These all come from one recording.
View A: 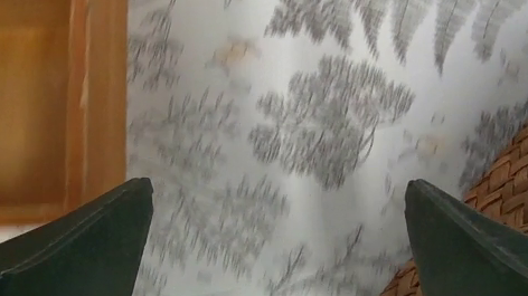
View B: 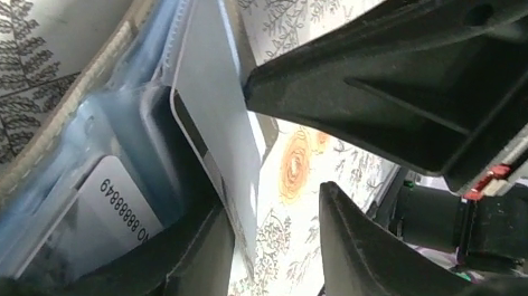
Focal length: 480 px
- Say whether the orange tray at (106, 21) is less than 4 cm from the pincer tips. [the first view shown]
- no
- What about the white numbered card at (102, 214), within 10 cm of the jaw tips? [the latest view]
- yes
